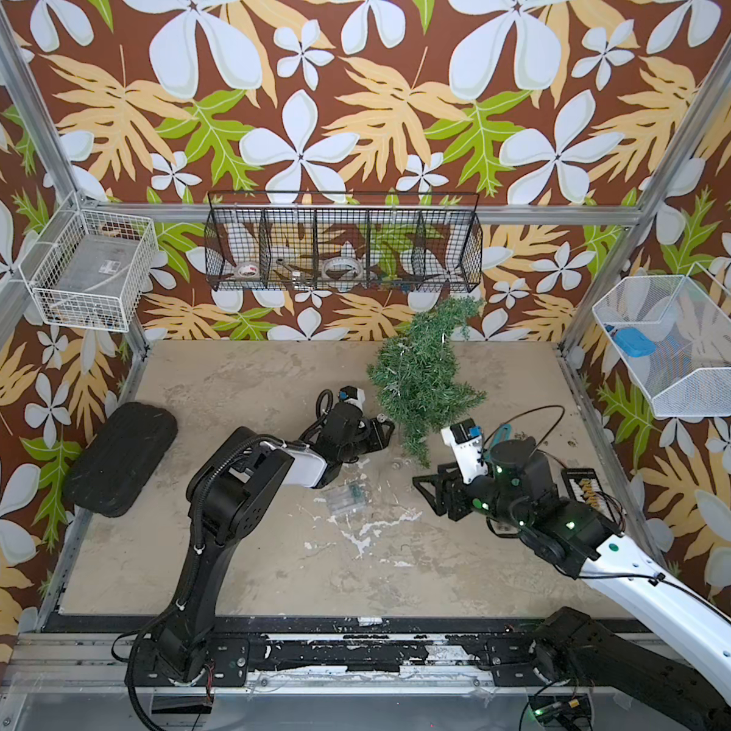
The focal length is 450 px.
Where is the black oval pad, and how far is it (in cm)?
(112, 469), 91.8 cm
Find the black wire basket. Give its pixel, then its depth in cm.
(265, 239), 98.1 cm
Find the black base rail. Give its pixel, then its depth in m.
(164, 653), 0.656 m
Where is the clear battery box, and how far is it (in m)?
(353, 497), 0.943 m
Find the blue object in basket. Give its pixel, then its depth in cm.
(635, 344), 86.7 cm
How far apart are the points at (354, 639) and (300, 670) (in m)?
0.105
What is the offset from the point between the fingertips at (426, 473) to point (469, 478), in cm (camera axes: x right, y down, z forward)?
4.7, -1.0, -9.2
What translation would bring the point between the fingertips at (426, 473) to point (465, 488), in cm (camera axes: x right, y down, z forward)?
3.9, 0.4, -9.7
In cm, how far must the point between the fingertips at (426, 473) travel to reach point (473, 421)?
14.2
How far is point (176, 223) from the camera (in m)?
0.993
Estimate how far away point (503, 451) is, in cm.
60.5
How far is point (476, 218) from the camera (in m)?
0.921
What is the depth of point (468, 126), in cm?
83.4
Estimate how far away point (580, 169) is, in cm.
89.9
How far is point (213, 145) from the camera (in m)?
0.862
